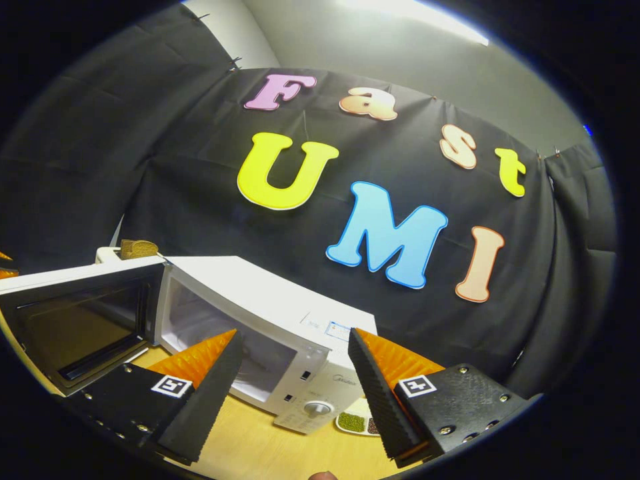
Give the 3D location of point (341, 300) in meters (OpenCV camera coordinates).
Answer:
(0.073, 0.219, 0.662)

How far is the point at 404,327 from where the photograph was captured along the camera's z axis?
62.5cm

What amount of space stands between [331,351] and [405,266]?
486mm

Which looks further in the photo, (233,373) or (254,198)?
(254,198)

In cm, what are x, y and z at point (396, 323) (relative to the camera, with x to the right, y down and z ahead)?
(26.0, 30.7, 63.1)

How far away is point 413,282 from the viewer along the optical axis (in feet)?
2.086

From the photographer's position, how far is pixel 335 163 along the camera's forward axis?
2.295ft

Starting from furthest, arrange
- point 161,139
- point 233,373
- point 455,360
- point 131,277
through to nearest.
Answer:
point 161,139
point 455,360
point 131,277
point 233,373

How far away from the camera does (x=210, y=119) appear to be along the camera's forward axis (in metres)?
0.772

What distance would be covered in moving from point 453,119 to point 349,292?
0.945 m

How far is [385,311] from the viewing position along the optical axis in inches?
25.22

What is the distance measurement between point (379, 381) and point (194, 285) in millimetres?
317

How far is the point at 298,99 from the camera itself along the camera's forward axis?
29.89 inches

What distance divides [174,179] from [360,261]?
0.844 m

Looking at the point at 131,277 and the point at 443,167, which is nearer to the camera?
the point at 131,277

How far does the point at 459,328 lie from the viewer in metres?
0.587

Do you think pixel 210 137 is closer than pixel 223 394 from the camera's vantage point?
No

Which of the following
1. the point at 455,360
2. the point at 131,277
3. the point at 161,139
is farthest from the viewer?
the point at 161,139

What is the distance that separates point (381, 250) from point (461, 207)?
1.153 ft

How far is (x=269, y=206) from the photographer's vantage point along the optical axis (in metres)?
0.693

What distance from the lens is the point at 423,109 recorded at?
69.2cm

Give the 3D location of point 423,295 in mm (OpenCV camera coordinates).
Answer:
(343, 200, 627)

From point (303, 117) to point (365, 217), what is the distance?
0.530m
